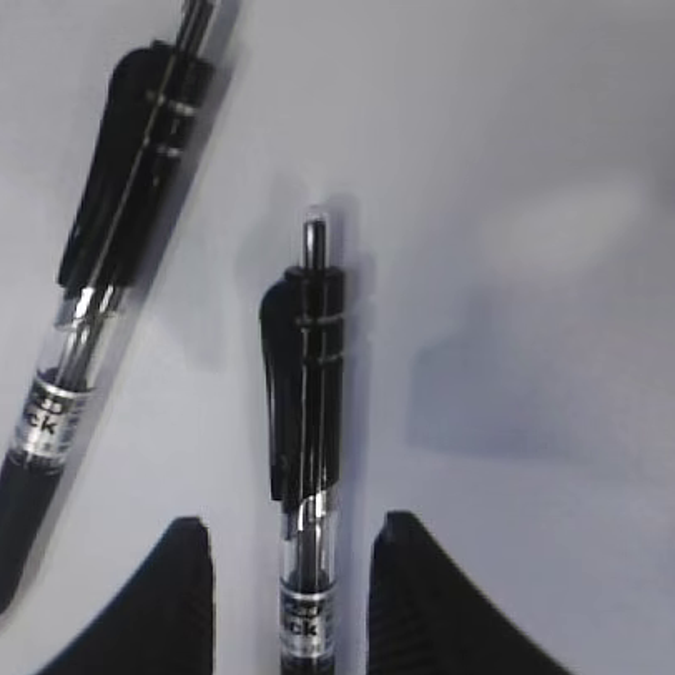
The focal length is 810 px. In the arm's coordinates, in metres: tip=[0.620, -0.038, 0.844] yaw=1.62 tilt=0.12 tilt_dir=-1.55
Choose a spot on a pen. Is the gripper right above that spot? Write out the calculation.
Pen: pixel (158, 83)
Where the gripper would land: (304, 418)
Offset right in the picture: about -0.026 m
Offset up in the picture: about 0.059 m
Picture right, in the arm's axes = (cos(yaw), sin(yaw)) = (cos(1.62), sin(1.62)) = (-0.049, 0.999)
Picture up, in the arm's axes = (-sin(yaw), cos(yaw)) = (-0.999, -0.049)
Move = offset right * picture right + offset up * picture up = -0.026 * (-0.049, 0.999) + 0.059 * (-0.999, -0.049) = (-0.058, -0.029) m
Target = tip + move = (0.620, -0.038) + (-0.058, -0.029) = (0.562, -0.067) m
Distance to move = sqrt((-0.058)^2 + (-0.029)^2) = 0.065 m
Lined up (within 0.02 m)? 0.065 >= 0.02, so no
